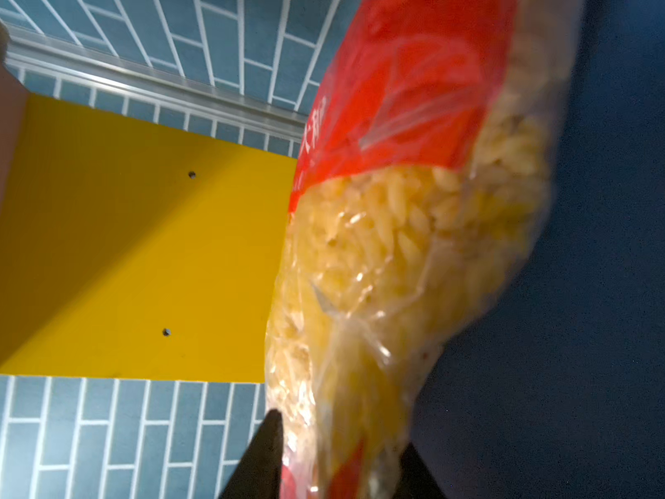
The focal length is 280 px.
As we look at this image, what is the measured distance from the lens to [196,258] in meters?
0.241

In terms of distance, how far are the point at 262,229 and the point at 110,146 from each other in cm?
13.8

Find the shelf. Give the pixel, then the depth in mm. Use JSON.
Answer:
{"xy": [135, 258], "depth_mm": 227}

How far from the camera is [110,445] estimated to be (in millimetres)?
397

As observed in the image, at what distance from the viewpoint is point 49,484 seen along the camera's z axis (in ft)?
1.227

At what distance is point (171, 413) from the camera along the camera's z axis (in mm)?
421

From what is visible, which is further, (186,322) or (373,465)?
(186,322)

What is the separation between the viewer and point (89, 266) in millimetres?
217

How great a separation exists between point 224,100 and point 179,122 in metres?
0.077

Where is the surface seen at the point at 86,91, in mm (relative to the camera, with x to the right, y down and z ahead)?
(-349, -209, 398)

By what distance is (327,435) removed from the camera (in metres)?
0.070

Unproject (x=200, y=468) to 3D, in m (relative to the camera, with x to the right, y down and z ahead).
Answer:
(-0.213, 0.329, 0.433)

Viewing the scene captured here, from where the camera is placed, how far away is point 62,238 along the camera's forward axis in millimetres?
214

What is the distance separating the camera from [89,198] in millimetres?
222

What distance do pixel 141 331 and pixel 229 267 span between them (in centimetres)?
8.4

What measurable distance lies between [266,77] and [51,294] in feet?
1.066

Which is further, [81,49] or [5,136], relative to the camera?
[81,49]

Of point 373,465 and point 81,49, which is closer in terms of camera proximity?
point 373,465
